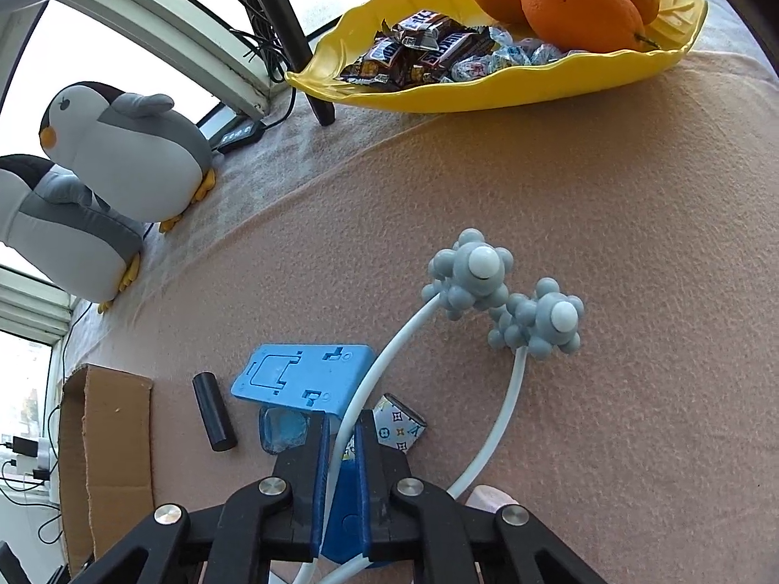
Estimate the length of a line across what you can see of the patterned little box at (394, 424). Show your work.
Real span ≈ 2.2 cm
Edge pixels: (373, 408), (415, 440)
Span in pixels = √((415 − 373)² + (440 − 408)²) = 53 px
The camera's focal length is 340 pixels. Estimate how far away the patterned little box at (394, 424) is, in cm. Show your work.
Depth = focal length × real span / span in pixels = 340 × 2.2 / 53 = 14.1 cm
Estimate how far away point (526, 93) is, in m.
0.101
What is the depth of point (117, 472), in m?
0.216
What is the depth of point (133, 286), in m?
0.379
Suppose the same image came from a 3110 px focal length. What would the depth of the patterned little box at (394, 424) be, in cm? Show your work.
Depth = focal length × real span / span in pixels = 3110 × 2.2 / 53 = 129.1 cm
